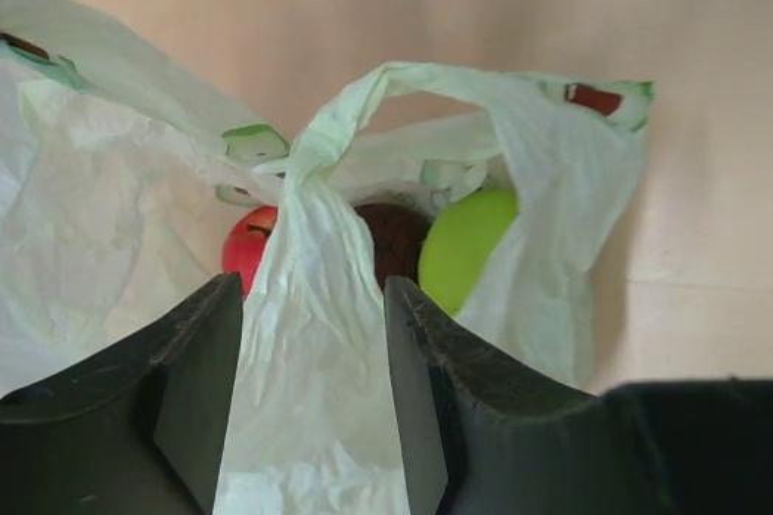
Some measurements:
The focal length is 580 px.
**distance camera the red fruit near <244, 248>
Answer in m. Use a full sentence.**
The red fruit near <244, 248> lies at roughly 0.376 m from the camera.

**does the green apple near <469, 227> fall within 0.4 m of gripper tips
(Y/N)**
Y

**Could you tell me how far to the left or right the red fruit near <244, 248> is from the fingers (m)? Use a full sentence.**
The sideways correction needed to align the end effector with the red fruit near <244, 248> is 0.052 m left.

